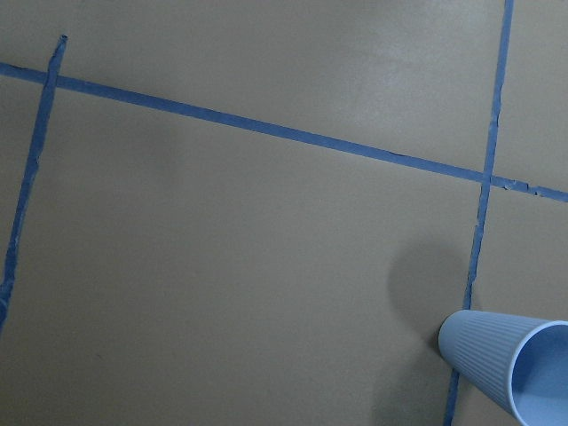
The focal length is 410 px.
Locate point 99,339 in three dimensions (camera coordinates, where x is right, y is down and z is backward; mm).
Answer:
(-149, 101, -334)

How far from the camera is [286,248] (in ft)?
1.20

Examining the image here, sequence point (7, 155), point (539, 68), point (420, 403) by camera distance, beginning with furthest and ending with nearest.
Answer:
point (539, 68)
point (420, 403)
point (7, 155)

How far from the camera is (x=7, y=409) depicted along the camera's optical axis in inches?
12.59

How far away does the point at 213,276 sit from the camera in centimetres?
35.3

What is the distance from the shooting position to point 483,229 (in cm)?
40.3

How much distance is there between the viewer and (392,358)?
1.254ft

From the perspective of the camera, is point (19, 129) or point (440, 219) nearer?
point (19, 129)

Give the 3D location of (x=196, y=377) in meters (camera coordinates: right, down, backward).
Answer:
(-0.074, 0.137, -0.348)

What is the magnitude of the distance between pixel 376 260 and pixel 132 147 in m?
0.24

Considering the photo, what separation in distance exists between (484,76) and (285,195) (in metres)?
0.23

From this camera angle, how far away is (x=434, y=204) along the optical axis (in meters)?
0.39

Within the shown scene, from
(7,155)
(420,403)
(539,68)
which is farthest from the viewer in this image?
(539,68)

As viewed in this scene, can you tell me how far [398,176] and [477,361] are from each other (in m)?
0.17

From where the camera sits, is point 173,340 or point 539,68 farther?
point 539,68

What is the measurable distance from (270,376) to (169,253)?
138 millimetres

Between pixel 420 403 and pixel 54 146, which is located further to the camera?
pixel 420 403

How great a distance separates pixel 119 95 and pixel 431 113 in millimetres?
282

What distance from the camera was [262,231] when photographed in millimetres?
362

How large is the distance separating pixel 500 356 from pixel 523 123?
24.1 cm

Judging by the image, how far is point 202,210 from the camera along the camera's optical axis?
1.155 feet

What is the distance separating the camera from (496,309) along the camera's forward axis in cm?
40.4

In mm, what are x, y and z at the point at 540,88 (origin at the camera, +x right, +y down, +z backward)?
(261, -130, -419)
